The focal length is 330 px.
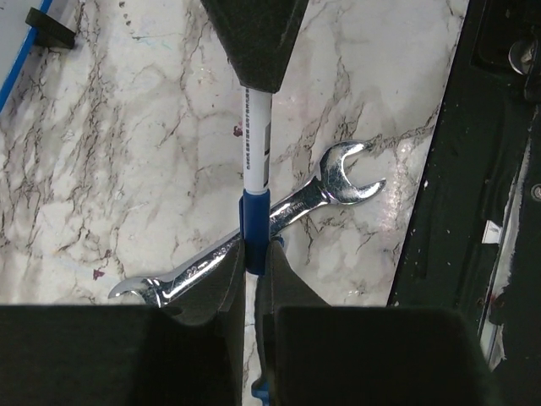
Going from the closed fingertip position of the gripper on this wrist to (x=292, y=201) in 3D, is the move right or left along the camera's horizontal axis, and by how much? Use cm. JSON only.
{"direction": "right", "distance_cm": 2.1}

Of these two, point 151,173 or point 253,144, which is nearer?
point 253,144

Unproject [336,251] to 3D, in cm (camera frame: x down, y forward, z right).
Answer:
(3.2, 23.6, 4.5)

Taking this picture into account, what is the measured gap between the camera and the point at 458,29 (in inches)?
9.83

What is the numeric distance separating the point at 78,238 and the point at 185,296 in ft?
0.695

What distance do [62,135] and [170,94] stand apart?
0.095m

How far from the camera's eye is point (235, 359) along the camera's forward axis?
0.078 m

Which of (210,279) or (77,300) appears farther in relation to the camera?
(77,300)

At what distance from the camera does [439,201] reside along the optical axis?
0.771 feet

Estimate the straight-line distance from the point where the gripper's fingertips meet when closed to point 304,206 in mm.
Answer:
93

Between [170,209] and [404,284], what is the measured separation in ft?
0.587

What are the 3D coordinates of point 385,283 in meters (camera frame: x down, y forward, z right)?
(0.053, 0.230, 0.078)

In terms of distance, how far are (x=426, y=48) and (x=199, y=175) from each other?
199 millimetres

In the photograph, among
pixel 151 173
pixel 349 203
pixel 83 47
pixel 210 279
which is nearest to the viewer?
pixel 210 279

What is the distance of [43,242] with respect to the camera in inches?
10.13

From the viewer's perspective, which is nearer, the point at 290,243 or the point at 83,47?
the point at 290,243

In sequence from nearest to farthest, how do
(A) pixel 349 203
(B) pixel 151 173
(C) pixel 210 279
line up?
(C) pixel 210 279 < (A) pixel 349 203 < (B) pixel 151 173

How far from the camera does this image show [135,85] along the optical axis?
0.268 meters

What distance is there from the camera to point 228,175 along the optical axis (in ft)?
0.823

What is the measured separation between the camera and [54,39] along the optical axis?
26.3 centimetres

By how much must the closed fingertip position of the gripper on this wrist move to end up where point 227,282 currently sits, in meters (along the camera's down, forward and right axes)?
(0.003, -0.053, -0.006)

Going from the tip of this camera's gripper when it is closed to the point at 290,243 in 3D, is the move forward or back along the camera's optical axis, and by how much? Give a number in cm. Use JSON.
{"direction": "forward", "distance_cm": 9.1}

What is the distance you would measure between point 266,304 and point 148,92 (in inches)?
9.47

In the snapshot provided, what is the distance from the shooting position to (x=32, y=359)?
1.23 inches

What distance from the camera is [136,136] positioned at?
0.859 feet

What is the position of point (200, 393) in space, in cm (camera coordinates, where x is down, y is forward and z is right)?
(3.2, 5.7, -1.3)

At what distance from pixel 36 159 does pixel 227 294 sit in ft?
0.862
